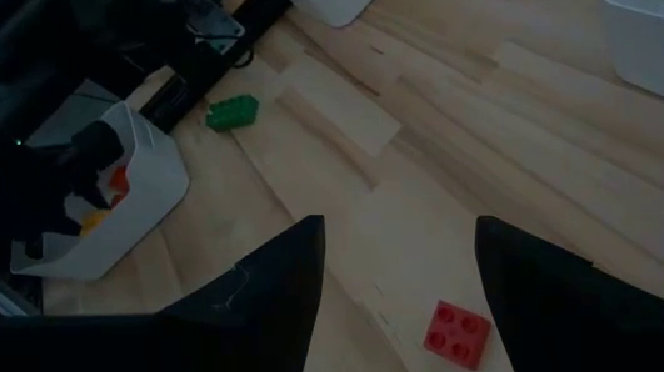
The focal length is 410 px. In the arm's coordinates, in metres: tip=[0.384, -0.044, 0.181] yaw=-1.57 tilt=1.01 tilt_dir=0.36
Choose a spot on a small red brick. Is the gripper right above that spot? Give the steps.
Small red brick: pixel (459, 328)
Going straight down, the gripper lands at: (535, 332)
Gap right in the image ≈ -0.041 m
Gap up in the image ≈ 0.002 m
Image right, in the arm's axes = (cos(yaw), sin(yaw)) = (cos(-1.57), sin(-1.57)) = (0.001, -1.000)
Image up, in the arm's axes = (-sin(yaw), cos(yaw)) = (1.000, 0.001)
Move = gap right * image right + gap up * image up = -0.041 * (0.001, -1.000) + 0.002 * (1.000, 0.001) = (0.002, 0.041) m
Target = tip + move = (0.384, -0.044) + (0.002, 0.041) = (0.386, -0.003) m
Distance to move = sqrt(0.002^2 + 0.041^2) = 0.041 m
Lined up (within 0.02 m)? 0.041 >= 0.02, so no
